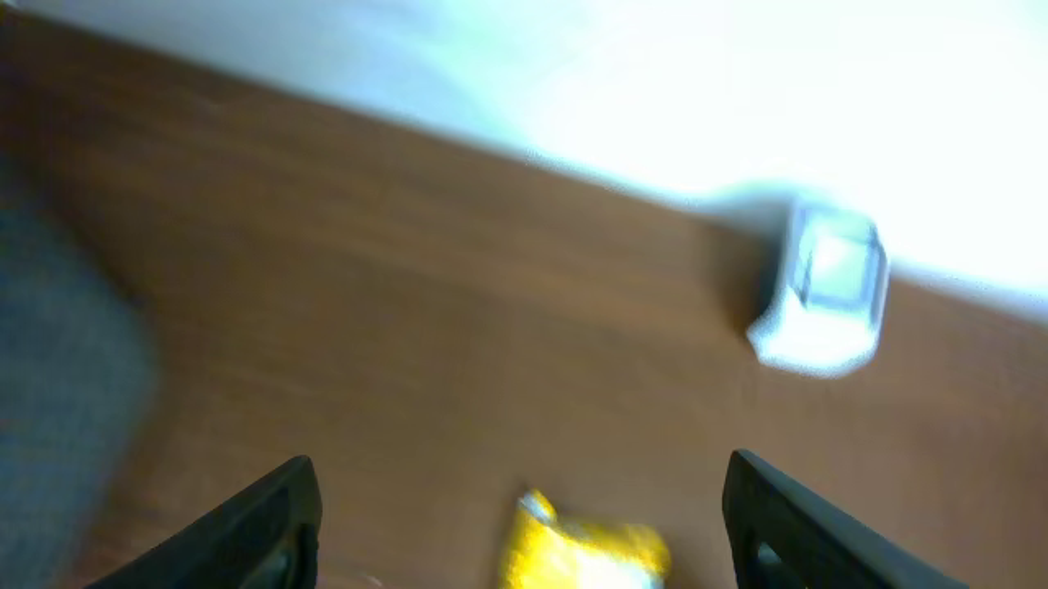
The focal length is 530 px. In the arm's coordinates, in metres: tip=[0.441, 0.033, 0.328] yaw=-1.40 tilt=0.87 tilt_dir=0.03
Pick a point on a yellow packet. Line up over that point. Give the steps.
Yellow packet: pixel (565, 553)
Going straight down, the gripper lands at: (447, 512)
Gap right in the picture ≈ 0.087 m
Gap up in the picture ≈ -0.027 m
Picture right, in the arm's axes = (cos(yaw), sin(yaw)) = (cos(-1.40), sin(-1.40)) = (0.170, -0.985)
Picture up, in the arm's axes = (-sin(yaw), cos(yaw)) = (0.985, 0.170)
Move = gap right · picture right + gap up · picture up = 0.087 · (0.170, -0.985) + (-0.027) · (0.985, 0.170) = (-0.012, -0.090) m
Goal = tip + move = (0.441, 0.033) + (-0.012, -0.090) = (0.429, -0.057) m
Distance to move = √((-0.012)² + (-0.090)²) = 0.091 m
Already lined up (within 0.02 m)? 0.091 ≥ 0.02, so no
